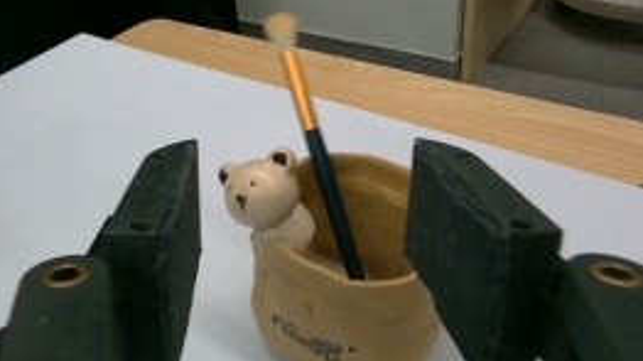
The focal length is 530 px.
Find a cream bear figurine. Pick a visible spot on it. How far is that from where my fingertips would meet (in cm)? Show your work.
Where the fingertips would meet: pixel (300, 190), depth: about 11.2 cm
Cream bear figurine: pixel (261, 187), depth: about 18.3 cm
Ahead = object depth - fingertip depth = 18.3 - 11.2 = 7.1 cm
Right of the fingertips: about -0.8 cm
Down from the fingertips: about 0.4 cm
Total distance = sqrt(ahead^2 + right^2 + down^2) = sqrt(7.1^2 + (-0.8)^2 + 0.4^2) = 7.2 cm
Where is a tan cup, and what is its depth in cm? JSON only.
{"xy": [352, 327], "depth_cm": 18.8}
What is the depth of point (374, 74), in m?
0.462
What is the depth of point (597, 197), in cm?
28.7
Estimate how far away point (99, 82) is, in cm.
48.9
